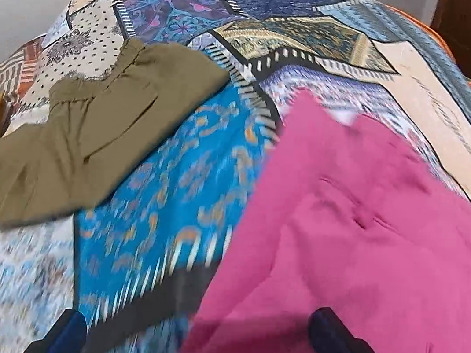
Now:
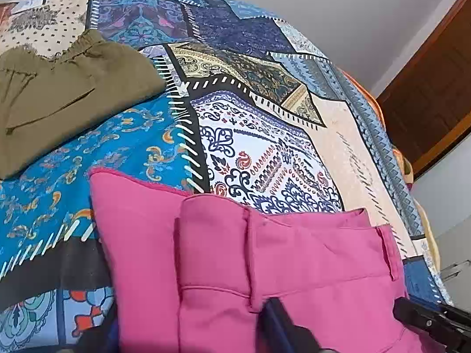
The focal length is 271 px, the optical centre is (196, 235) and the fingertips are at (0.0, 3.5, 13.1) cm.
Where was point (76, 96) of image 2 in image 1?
[142, 108]
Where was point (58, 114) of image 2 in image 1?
[130, 130]
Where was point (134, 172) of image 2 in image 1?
[226, 182]
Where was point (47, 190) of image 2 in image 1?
[142, 214]
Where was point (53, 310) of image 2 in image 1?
[173, 340]
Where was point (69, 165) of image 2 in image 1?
[157, 184]
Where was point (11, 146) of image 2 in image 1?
[92, 174]
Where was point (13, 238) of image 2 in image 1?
[120, 268]
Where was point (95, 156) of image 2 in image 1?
[180, 169]
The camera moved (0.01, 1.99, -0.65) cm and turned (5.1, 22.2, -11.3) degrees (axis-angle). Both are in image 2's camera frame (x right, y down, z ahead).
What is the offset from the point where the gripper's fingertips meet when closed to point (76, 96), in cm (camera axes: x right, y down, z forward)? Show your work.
Match in image 1: (142, 108)
Lens distortion: too large to triangulate
Depth by eye ≈ 25.5 cm
Right of the camera ≈ -13.6 cm
Down from the camera ≈ -15.7 cm
Offset = (right, down, depth) - fingertips = (-13.6, -15.7, 25.5) - (0.0, 3.5, 13.1) = (-13.6, -19.2, 12.4) cm
Between the fingers? no
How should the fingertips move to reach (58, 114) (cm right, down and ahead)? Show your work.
Match in image 1: (130, 130)
Lens distortion: too large to triangulate
Depth by eye ≈ 24.4 cm
Right of the camera ≈ -14.9 cm
Down from the camera ≈ -13.1 cm
Offset = (right, down, depth) - fingertips = (-14.9, -13.1, 24.4) - (0.0, 3.5, 13.1) = (-14.9, -16.6, 11.3) cm
Between the fingers? no
